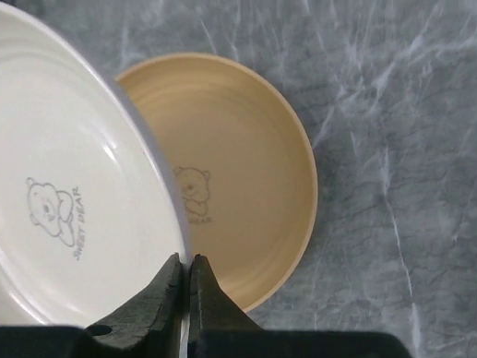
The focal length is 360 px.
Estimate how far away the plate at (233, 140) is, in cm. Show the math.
Real size ≈ 17.1 cm
Opposite edges: (188, 54), (287, 277)
Size in the image = sqrt((287 - 188)^2 + (277 - 54)^2) = 244 px
Distance from the camera = focal length * real size / size in the image = 360 * 17.1 / 244 = 25.2 cm
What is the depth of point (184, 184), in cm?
28.9
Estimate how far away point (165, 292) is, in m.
0.10
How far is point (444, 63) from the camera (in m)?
0.23
